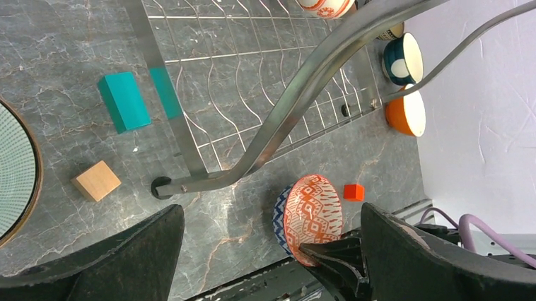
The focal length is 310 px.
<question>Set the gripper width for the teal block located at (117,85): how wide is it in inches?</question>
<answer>Around 1.2 inches across.</answer>
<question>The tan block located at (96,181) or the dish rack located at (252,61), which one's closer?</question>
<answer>The tan block is closer to the camera.</answer>
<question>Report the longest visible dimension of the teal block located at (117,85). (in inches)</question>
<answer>Probably 2.0 inches.</answer>
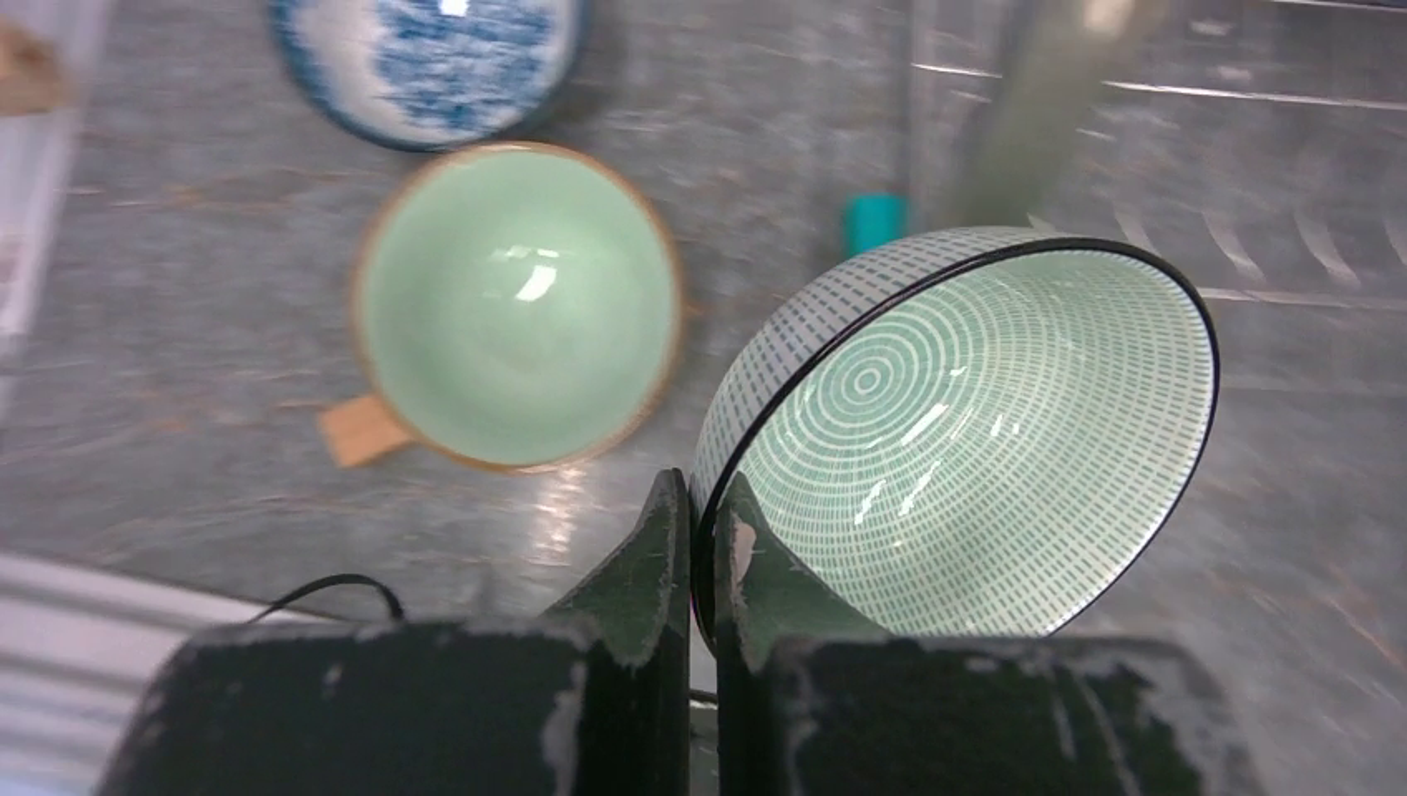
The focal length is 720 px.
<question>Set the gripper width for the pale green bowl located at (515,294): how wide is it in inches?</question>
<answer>Around 4.6 inches across.</answer>
